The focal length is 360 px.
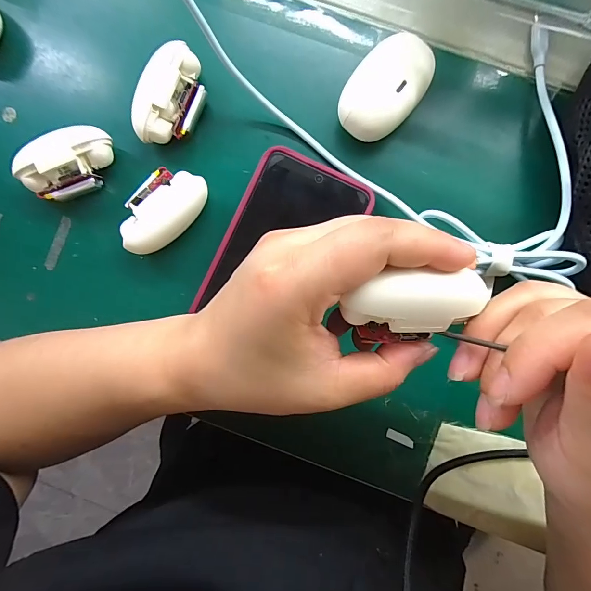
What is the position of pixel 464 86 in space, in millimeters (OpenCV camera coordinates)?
(116, -144, 245)

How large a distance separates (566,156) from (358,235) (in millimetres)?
187

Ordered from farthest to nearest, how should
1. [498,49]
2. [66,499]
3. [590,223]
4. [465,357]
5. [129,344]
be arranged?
[66,499], [498,49], [590,223], [129,344], [465,357]

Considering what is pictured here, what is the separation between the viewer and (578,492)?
0.406 feet

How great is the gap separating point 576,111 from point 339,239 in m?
0.212

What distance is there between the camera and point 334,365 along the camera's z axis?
5.76 inches

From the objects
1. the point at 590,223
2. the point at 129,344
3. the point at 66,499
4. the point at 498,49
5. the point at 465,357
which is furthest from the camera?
the point at 66,499

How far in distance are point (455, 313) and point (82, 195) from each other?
0.805 ft

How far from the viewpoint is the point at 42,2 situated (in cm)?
25.4

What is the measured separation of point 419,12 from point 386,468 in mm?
311

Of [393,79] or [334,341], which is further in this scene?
[393,79]

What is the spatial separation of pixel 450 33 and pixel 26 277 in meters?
0.344

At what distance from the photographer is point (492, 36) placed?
24.4 centimetres

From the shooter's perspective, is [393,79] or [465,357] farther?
[393,79]

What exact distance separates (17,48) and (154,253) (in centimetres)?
17.6

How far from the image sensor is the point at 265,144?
0.249 metres

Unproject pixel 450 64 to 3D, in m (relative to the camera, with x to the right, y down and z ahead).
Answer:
(0.106, -0.158, 0.243)

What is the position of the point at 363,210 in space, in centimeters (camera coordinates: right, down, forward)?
(4.5, -5.6, 23.4)

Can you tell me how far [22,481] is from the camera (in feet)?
0.772

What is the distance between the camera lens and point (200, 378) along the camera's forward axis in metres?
0.156

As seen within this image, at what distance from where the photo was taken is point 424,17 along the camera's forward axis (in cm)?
24.4

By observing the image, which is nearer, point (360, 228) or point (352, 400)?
point (360, 228)

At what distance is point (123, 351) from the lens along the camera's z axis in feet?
0.582
